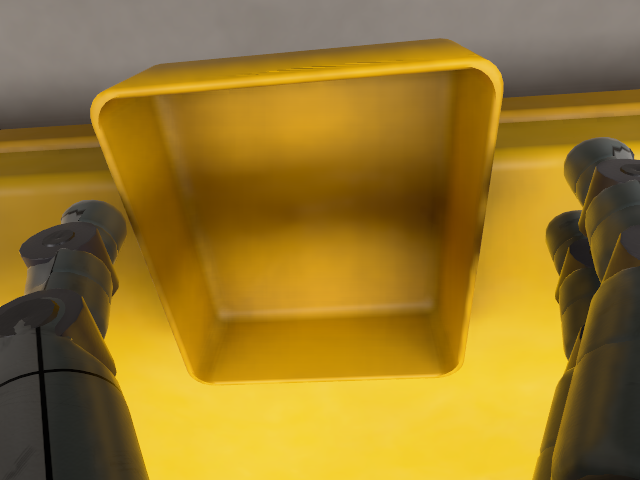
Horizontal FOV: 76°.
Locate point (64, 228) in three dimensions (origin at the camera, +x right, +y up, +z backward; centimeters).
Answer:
(-6.9, 0.3, -11.2)

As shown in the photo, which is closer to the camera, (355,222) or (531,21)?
(355,222)

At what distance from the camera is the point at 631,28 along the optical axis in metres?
0.794

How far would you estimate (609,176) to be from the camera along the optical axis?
9.2cm

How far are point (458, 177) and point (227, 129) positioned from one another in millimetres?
92

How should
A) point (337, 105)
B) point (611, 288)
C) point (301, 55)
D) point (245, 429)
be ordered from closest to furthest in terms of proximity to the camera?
point (611, 288)
point (301, 55)
point (337, 105)
point (245, 429)

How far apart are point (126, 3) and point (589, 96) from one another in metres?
0.864

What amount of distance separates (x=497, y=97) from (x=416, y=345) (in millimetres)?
118

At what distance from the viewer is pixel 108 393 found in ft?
0.226

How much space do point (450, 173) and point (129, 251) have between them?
6.06 inches

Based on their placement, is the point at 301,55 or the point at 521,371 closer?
the point at 301,55

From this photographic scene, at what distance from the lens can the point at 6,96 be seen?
2.945 ft

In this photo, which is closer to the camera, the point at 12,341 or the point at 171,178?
the point at 12,341

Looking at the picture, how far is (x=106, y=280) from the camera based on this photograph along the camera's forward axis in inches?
4.06

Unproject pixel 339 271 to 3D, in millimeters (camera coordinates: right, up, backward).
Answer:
(10, -15, -202)

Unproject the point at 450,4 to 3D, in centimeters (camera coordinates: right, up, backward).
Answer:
(24.7, 44.6, -78.1)

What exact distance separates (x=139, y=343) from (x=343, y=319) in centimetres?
12.0

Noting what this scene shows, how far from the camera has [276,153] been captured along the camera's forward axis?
0.558ft

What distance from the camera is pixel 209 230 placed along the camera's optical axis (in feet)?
0.627

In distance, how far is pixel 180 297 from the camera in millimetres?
173

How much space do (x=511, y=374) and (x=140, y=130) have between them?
0.765ft

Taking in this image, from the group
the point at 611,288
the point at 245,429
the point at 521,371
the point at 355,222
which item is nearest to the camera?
the point at 611,288

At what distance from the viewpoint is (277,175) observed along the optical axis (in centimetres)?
17.5
